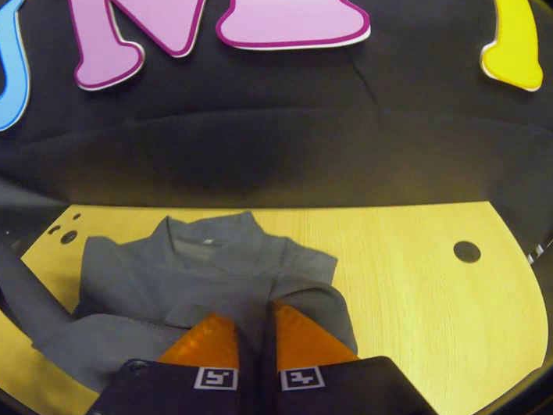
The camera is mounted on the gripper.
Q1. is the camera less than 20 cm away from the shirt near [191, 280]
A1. no

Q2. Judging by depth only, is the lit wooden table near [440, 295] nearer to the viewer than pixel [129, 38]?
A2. no

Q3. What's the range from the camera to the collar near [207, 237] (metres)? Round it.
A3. approx. 0.43 m

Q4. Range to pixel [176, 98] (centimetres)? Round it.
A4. approx. 29 cm

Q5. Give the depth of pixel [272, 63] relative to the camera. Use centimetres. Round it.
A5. approx. 25 cm

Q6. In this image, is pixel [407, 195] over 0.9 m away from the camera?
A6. no

